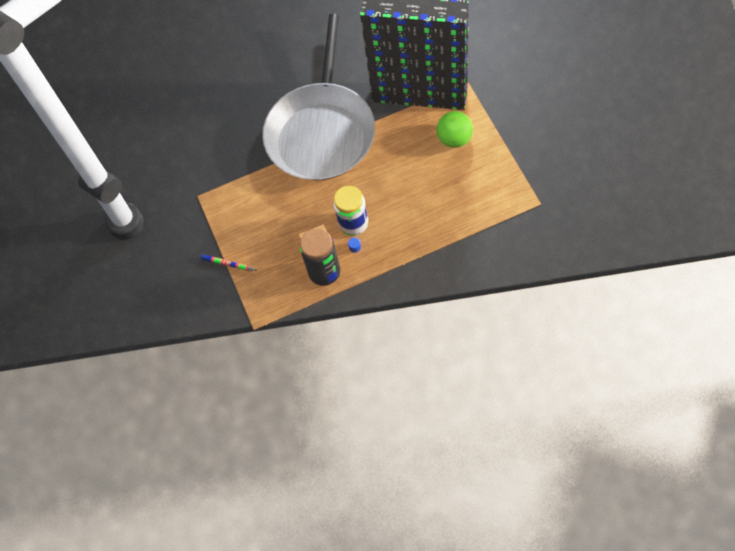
The estimated depth of the jar at (320, 257) from the camera is 1.9 m.
The surface at (319, 107) has a depth from the camera of 2.2 m.
Relative to the camera, the surface at (349, 16) sits at a depth of 2.3 m.
Of the surface at (628, 384) and the surface at (411, 85), the more remote from the camera is the surface at (628, 384).
A straight line from the pan at (319, 125) to the jar at (320, 257) would be 0.4 m long.
The pan at (319, 125) is at a depth of 2.2 m.
The marker at (227, 262) appears at a camera distance of 2.1 m.
The range from the camera to the surface at (285, 169) is 2.1 m.
